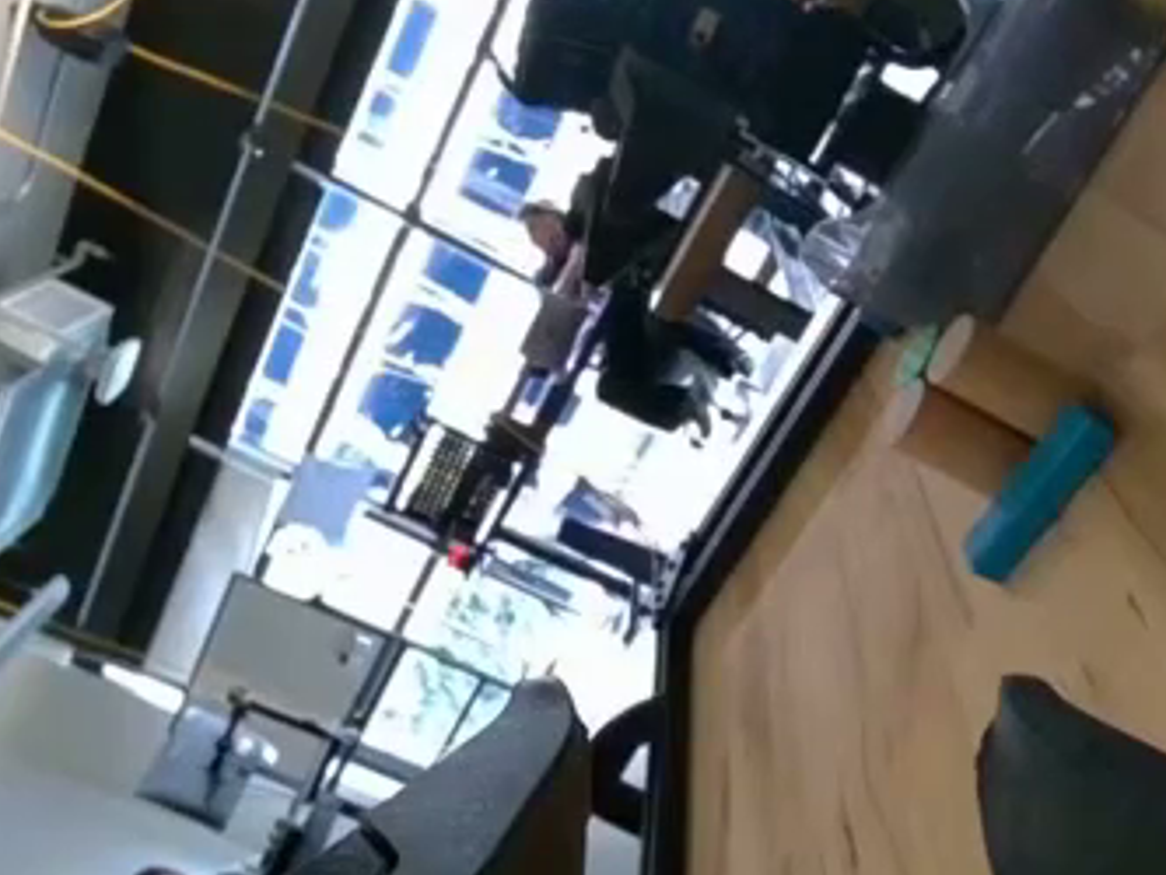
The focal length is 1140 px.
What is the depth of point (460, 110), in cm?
393.0
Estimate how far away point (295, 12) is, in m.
3.90
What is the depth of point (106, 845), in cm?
420.6
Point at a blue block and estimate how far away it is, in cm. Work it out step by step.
Location: (1066, 460)
Opposite edges: (975, 573), (1099, 417)
Span in the image = √((1099 − 975)² + (573 − 417)²) = 199 px
Real span ≈ 7.2 cm
Distance from the camera = focal length × real span / span in the image = 1140 × 7.2 / 199 = 41.2 cm
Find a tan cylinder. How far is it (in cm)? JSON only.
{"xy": [950, 439], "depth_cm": 46.3}
